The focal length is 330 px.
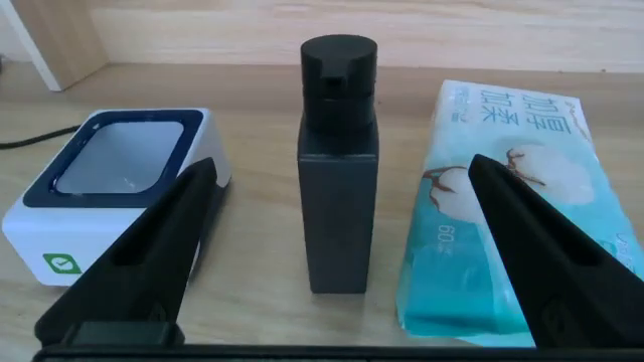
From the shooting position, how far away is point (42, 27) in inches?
16.05

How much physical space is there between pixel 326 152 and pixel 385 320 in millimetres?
118

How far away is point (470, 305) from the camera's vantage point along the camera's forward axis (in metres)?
0.145

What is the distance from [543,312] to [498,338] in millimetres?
78

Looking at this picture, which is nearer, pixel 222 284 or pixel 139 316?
pixel 139 316

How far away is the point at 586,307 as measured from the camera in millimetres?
67

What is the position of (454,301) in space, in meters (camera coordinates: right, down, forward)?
(0.059, 0.055, 0.146)

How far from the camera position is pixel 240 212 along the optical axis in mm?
259

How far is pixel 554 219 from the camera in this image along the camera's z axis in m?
0.086

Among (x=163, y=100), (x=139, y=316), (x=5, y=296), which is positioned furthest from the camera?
(x=163, y=100)

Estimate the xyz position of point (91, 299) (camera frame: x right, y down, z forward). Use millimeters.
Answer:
(-47, 25, 66)

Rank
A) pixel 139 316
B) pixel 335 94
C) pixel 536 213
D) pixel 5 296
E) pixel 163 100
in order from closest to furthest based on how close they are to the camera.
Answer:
1. pixel 139 316
2. pixel 536 213
3. pixel 335 94
4. pixel 5 296
5. pixel 163 100

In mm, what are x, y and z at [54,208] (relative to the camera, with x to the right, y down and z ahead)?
(-146, 17, 175)

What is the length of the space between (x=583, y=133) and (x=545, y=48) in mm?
219

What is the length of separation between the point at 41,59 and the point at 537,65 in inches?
24.52

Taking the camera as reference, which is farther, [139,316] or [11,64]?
[11,64]

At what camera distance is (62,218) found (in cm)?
17.0

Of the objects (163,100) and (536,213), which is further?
(163,100)

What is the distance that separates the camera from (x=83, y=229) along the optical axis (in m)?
0.168

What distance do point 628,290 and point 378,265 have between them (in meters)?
0.161

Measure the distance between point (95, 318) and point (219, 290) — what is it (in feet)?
0.497

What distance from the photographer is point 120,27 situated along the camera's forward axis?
1.476 feet

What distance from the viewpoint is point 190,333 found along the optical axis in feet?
0.597
